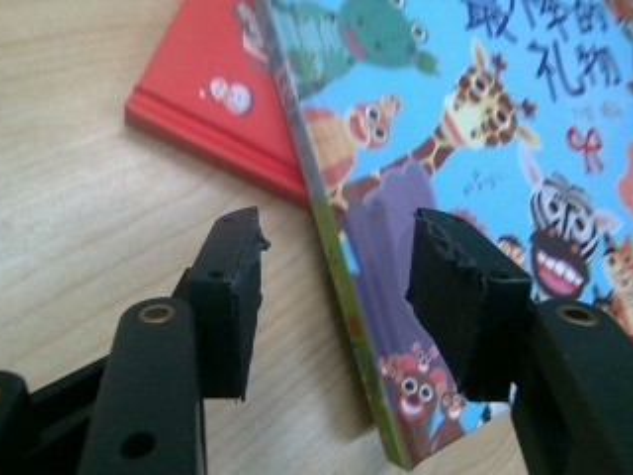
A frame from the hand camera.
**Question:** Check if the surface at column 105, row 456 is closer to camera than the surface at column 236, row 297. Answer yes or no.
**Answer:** yes

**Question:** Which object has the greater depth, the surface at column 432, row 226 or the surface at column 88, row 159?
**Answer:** the surface at column 88, row 159

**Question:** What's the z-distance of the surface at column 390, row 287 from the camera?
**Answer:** ~13.3 centimetres

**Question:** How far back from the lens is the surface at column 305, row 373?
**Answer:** ~13.8 centimetres

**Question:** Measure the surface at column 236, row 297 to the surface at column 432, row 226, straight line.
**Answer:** ~4.7 centimetres

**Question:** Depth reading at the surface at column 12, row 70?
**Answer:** ~11.6 centimetres

